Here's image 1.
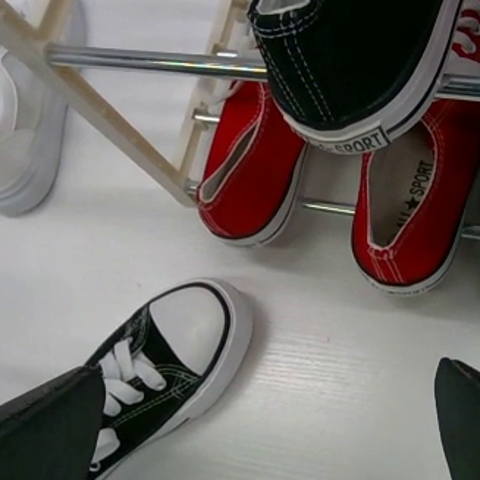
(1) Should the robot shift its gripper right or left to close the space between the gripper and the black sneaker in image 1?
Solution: right
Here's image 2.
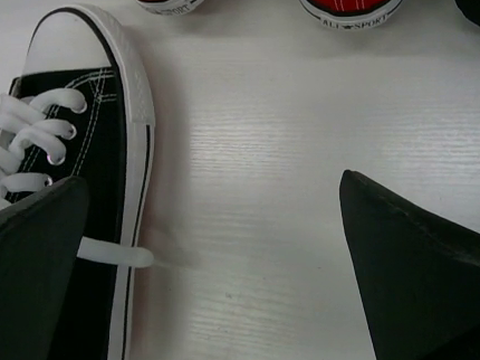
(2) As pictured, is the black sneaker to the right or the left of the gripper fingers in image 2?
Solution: left
